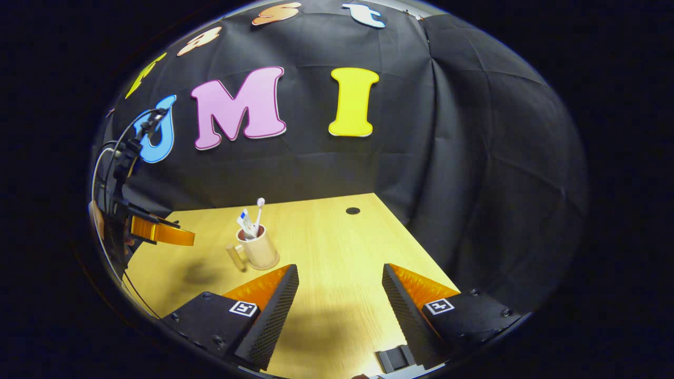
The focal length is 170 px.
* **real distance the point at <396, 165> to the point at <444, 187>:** 9.2 in.
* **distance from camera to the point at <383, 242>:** 18.2 in.
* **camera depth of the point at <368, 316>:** 9.7 in.
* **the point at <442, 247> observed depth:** 25.3 in.
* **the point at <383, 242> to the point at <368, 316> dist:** 10.0 in.
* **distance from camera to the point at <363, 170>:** 27.4 in.
